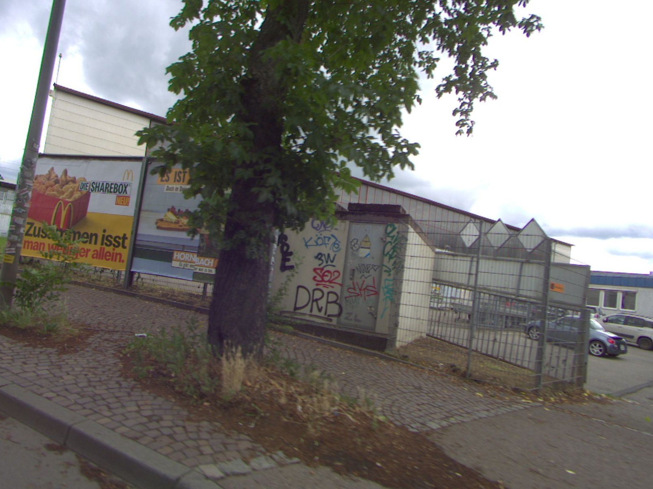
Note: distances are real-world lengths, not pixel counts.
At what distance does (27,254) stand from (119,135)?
15.9 meters

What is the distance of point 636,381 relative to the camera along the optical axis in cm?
1131

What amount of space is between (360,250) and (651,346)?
19.5m

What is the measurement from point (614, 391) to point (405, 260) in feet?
18.5

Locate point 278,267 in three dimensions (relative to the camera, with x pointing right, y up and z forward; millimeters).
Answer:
(-1049, -478, 8799)

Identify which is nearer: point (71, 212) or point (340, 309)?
point (340, 309)

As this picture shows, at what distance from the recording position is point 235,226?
158 inches

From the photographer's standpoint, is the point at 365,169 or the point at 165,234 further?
the point at 165,234

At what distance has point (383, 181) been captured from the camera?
4.20 m

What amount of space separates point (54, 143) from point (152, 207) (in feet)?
57.5

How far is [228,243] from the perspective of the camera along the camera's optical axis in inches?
157

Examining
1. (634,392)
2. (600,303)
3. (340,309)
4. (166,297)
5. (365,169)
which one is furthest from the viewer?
(600,303)

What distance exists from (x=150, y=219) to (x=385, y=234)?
17.6 feet

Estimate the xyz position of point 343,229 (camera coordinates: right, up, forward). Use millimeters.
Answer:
(342, 302, 8340)

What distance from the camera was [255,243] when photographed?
385 centimetres

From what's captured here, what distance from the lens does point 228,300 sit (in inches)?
156

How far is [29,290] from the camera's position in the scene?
5226 millimetres

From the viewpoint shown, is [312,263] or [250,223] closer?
[250,223]

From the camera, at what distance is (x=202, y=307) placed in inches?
326

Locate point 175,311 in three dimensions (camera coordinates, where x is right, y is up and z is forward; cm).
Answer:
(-304, -130, 791)

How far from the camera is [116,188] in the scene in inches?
378

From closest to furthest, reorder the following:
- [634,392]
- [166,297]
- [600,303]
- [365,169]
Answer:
[365,169] → [166,297] → [634,392] → [600,303]

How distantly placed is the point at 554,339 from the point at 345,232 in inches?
160
